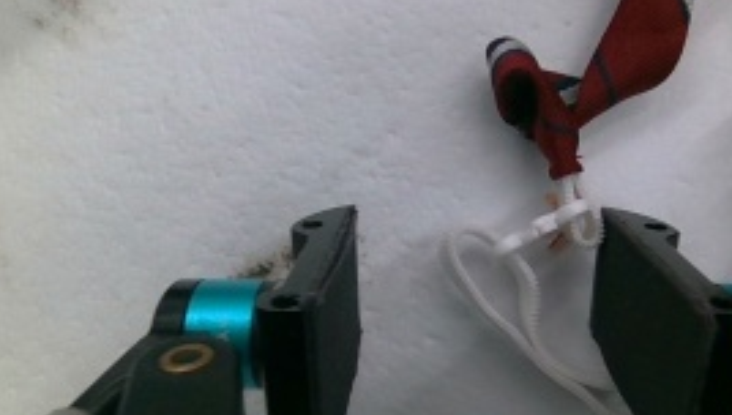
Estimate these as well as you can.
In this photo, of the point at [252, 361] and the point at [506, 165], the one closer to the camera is the point at [252, 361].
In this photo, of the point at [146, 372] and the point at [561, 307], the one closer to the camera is the point at [146, 372].
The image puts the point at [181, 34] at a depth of 125 millimetres.
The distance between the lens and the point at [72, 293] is 122 millimetres.
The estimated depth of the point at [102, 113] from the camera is 125 millimetres.
